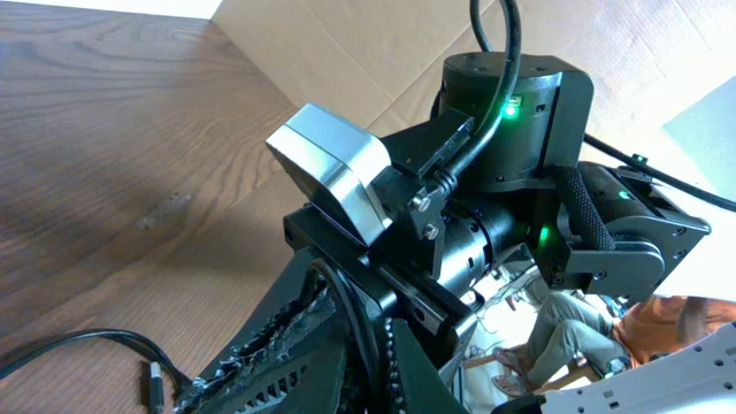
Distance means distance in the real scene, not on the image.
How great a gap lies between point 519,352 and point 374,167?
2.214 meters

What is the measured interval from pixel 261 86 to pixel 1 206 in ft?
1.815

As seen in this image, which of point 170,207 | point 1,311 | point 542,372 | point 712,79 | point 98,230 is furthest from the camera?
point 542,372

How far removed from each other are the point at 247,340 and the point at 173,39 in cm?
68.0

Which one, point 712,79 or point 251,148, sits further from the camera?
point 712,79

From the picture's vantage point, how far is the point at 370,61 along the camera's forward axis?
78.9cm

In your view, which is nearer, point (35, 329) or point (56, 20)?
point (35, 329)

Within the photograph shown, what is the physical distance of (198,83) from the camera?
0.618 metres

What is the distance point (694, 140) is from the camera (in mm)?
749

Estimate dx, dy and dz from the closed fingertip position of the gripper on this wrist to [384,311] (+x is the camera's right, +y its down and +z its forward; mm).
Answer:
(6, 7, 50)

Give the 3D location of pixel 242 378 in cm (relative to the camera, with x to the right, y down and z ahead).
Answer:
(-4.8, 6.4, 13.8)

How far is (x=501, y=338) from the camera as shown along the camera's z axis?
292.4cm

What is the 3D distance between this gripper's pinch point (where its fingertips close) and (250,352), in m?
0.070

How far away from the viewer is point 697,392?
30.7 centimetres

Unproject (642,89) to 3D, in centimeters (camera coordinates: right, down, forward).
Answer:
(53.4, -23.2, 72.7)

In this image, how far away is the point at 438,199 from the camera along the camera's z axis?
0.139 metres

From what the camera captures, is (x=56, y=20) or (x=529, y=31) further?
(x=529, y=31)

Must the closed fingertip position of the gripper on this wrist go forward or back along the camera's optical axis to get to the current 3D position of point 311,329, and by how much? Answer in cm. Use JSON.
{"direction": "forward", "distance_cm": 4.7}

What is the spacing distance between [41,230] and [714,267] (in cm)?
48.6

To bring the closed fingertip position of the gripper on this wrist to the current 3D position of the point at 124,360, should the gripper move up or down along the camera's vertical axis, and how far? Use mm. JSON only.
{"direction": "down", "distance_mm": 88}

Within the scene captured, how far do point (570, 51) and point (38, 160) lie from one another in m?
0.834

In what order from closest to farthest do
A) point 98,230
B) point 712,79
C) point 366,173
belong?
point 366,173
point 98,230
point 712,79

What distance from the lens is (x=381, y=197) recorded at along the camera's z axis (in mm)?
130

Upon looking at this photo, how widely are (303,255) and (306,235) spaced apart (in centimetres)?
1.2

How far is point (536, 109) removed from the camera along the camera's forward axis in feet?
0.550

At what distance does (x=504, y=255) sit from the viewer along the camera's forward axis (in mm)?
201

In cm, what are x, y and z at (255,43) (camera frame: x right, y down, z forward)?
(-25.3, -36.0, 81.7)
